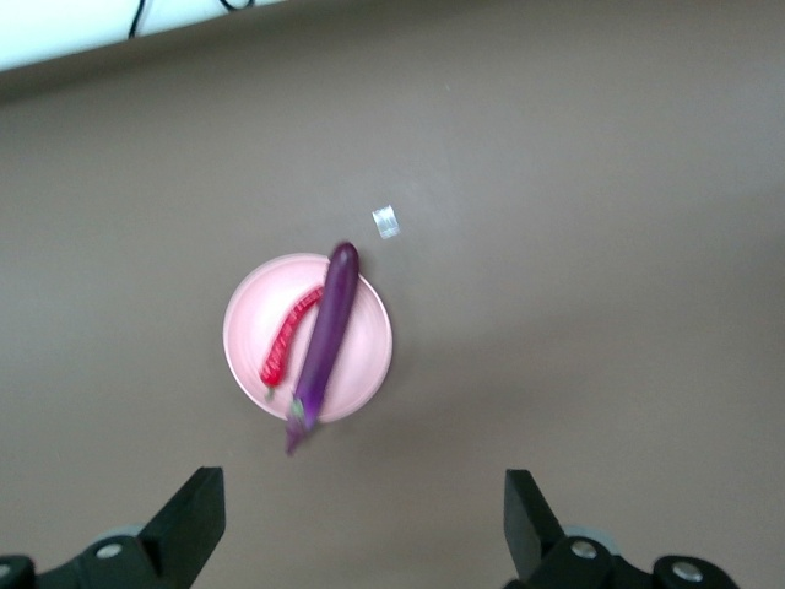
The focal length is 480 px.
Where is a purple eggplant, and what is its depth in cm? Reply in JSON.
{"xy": [341, 279], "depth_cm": 53.0}
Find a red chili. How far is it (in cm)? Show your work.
Location: (274, 367)
Opposite edges: (266, 385), (311, 289)
Size in pixels = √((311 - 266)² + (385 - 289)²) = 106 px
Real size ≈ 12.4 cm
Distance = focal length × real size / size in pixels = 480 × 12.4 / 106 = 56.2 cm
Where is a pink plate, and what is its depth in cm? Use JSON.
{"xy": [263, 300], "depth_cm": 57.2}
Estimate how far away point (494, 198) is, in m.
0.57
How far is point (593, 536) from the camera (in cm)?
59.1
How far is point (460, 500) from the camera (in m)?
0.59
